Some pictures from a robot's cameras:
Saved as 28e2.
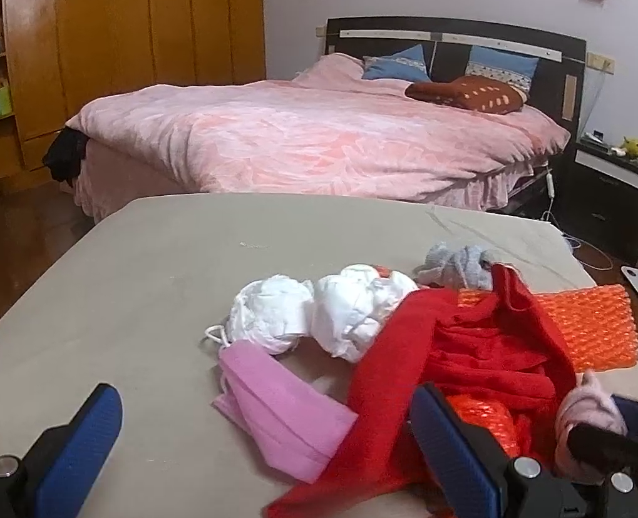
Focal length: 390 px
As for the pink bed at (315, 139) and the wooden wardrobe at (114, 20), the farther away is the wooden wardrobe.
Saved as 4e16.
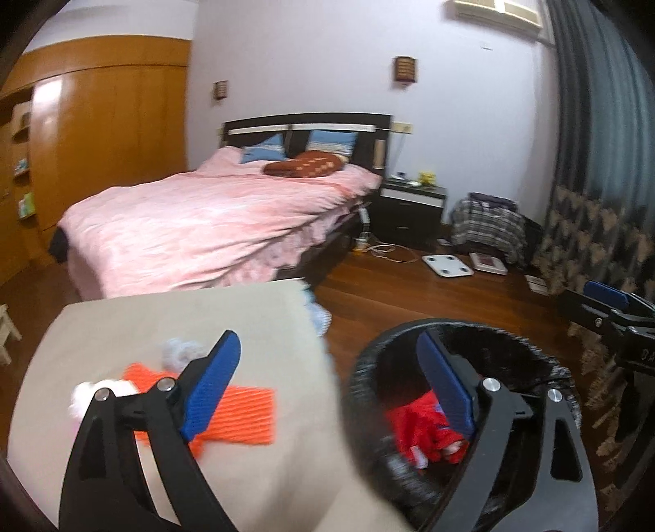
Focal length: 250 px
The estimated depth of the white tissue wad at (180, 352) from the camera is 0.260m.
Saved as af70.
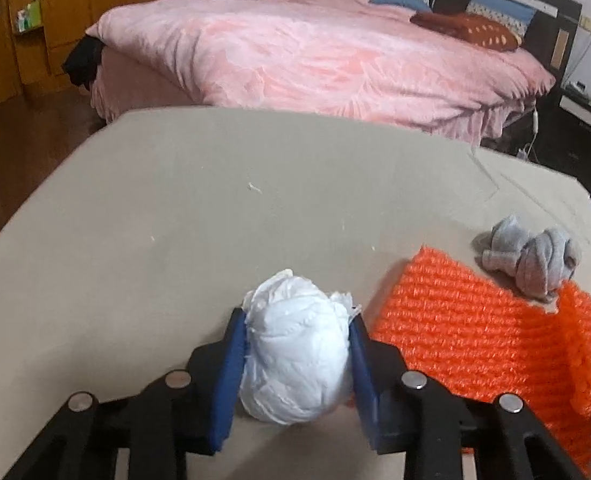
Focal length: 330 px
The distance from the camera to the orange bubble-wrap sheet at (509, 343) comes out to 0.133m.
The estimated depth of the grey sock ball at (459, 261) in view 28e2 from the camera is 0.287m.
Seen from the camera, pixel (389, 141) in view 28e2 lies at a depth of 0.793m.
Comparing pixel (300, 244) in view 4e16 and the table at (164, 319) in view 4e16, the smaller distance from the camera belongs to the table at (164, 319) in view 4e16.
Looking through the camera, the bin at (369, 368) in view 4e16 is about 0.289m away.
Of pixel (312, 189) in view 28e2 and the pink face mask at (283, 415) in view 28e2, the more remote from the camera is pixel (312, 189) in view 28e2.
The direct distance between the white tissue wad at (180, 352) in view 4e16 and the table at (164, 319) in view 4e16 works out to 0.137m.
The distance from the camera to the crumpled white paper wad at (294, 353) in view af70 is 0.102m.
